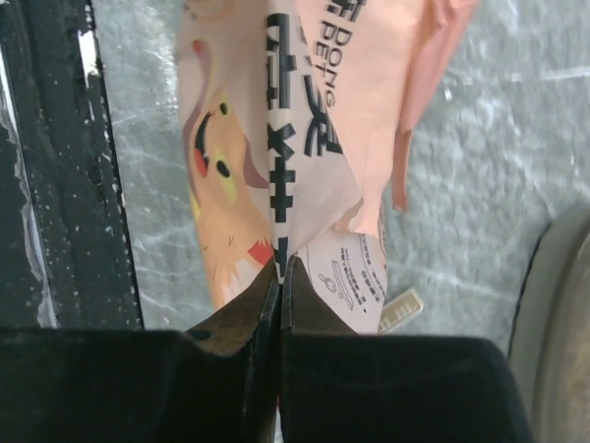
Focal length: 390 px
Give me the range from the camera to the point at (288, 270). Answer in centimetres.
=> 12.4 cm.
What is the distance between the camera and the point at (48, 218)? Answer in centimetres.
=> 28.7 cm.
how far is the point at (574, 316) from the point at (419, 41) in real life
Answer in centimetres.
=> 22.0 cm.
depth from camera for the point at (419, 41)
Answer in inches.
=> 6.3 in.
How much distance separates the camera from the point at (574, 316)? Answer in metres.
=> 0.258 m.
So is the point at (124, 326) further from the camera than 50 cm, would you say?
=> No.
